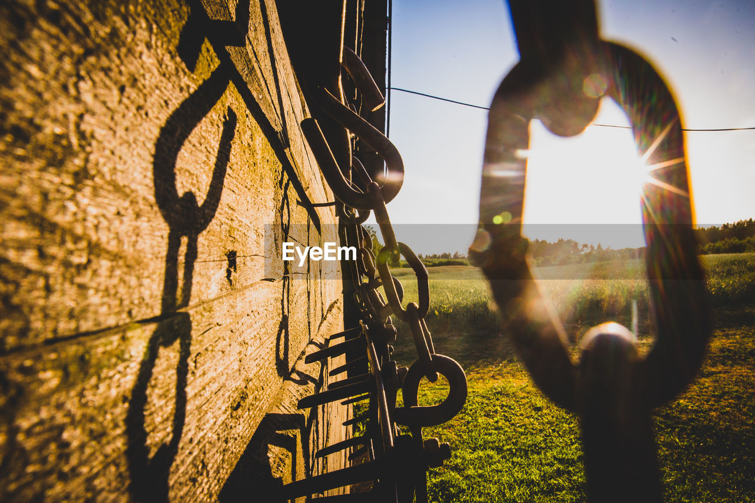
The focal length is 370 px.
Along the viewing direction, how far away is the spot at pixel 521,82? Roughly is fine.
About 7 centimeters.
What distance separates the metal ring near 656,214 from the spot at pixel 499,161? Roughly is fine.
Roughly 3 centimeters.
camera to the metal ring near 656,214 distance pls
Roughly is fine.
Close to 7 centimeters.
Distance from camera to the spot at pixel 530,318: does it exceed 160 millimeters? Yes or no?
no
